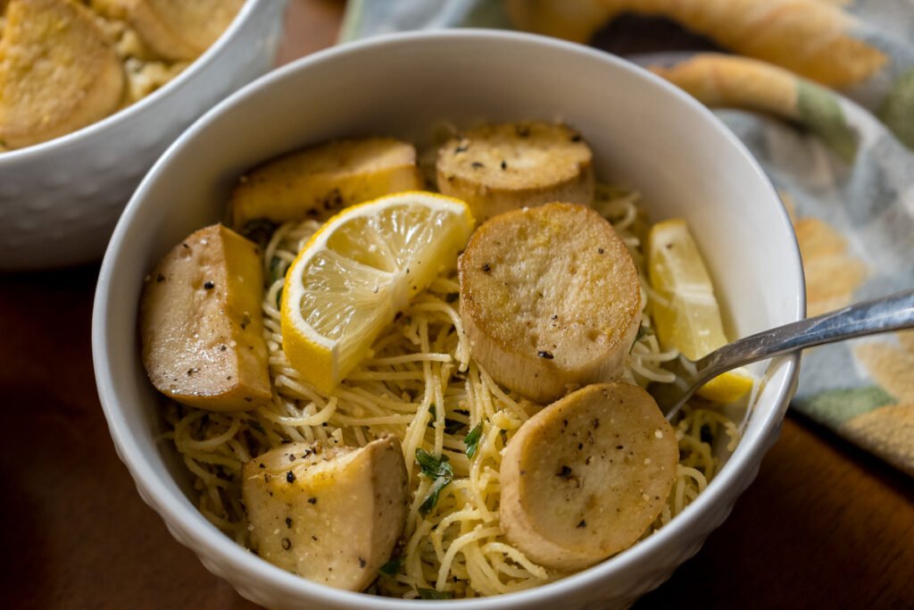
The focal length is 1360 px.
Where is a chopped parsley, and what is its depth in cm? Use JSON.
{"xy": [435, 473], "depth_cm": 28.5}
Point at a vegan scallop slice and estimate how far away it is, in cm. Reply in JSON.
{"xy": [549, 300], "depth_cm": 29.1}
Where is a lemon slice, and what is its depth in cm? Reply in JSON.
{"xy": [365, 277], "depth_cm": 29.7}
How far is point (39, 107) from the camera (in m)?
0.324
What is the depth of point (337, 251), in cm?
30.1
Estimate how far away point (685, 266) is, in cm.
31.9
